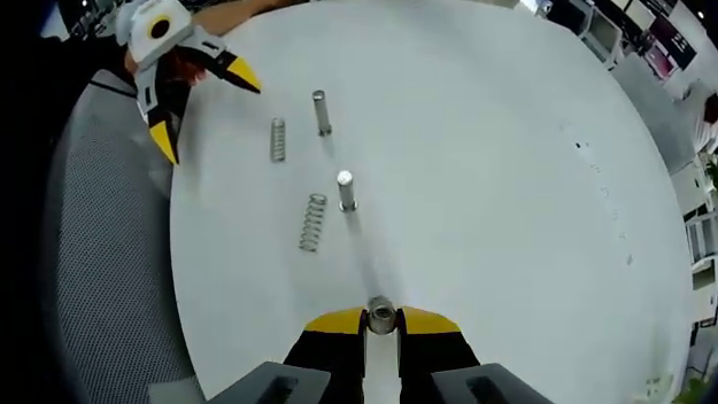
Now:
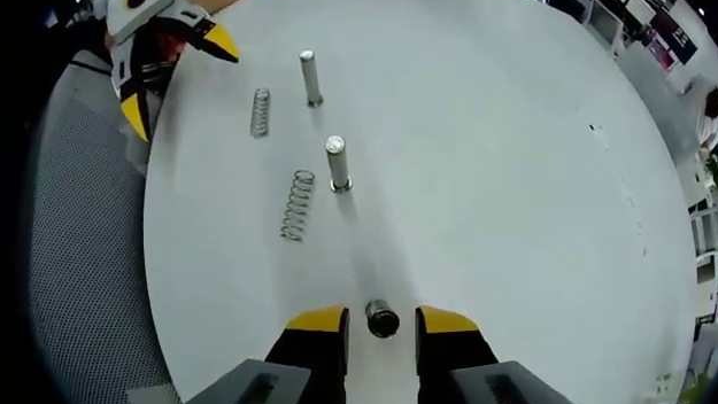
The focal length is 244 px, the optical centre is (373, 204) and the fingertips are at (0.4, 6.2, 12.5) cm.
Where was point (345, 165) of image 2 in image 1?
[352, 191]
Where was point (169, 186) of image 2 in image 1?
[194, 203]
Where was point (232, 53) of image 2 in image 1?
[254, 84]
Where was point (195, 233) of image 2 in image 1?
[221, 245]
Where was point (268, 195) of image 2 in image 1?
[285, 213]
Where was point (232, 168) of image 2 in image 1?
[254, 188]
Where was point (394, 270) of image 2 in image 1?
[394, 277]
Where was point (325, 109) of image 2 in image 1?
[334, 137]
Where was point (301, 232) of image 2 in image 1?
[316, 244]
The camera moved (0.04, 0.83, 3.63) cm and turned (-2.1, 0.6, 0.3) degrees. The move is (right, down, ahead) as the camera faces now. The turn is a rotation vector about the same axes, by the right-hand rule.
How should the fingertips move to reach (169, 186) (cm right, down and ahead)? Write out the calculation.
In image 1: (194, 203)
Lens distortion: too large to triangulate
Depth ≈ 17.9 cm
Right of the camera ≈ -20.3 cm
Down from the camera ≈ -1.8 cm
From the fingertips = (right, down, depth) - fingertips = (-20.3, -1.8, 17.9) - (0.4, 6.2, 12.5) = (-20.7, -8.0, 5.4) cm
Would the fingertips close on that exact spot? no
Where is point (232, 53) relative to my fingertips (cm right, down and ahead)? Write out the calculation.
In image 1: (254, 84)
Lens distortion: too large to triangulate
Depth ≈ 16.4 cm
Right of the camera ≈ -12.9 cm
Down from the camera ≈ -13.9 cm
From the fingertips = (right, down, depth) - fingertips = (-12.9, -13.9, 16.4) - (0.4, 6.2, 12.5) = (-13.3, -20.1, 3.9) cm
Would the fingertips close on that exact spot? no
